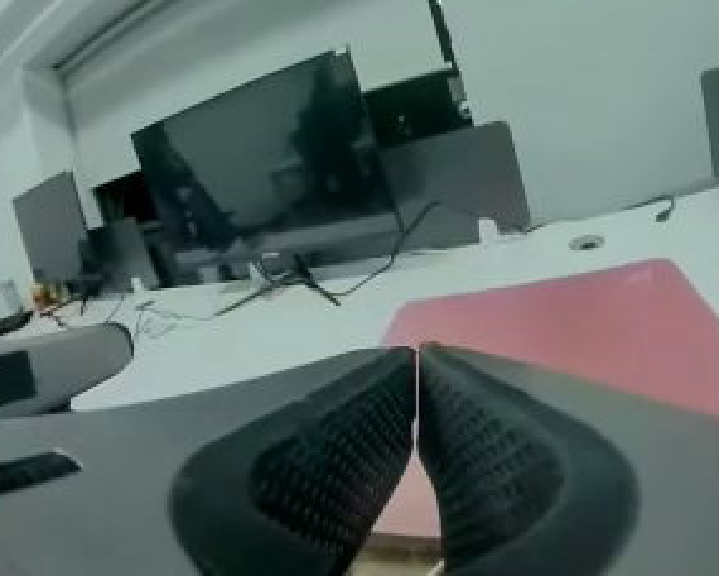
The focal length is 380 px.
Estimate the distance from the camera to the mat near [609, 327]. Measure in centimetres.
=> About 44.3 cm.
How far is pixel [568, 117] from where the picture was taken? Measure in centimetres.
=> About 85.8 cm.
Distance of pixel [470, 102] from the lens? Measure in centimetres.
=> About 94.0 cm.
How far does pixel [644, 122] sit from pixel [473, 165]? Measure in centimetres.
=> About 54.4 cm.
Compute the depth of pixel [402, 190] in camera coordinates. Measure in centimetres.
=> About 83.0 cm.
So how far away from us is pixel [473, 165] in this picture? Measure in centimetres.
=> About 74.7 cm.
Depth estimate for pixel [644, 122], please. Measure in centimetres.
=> About 78.5 cm.
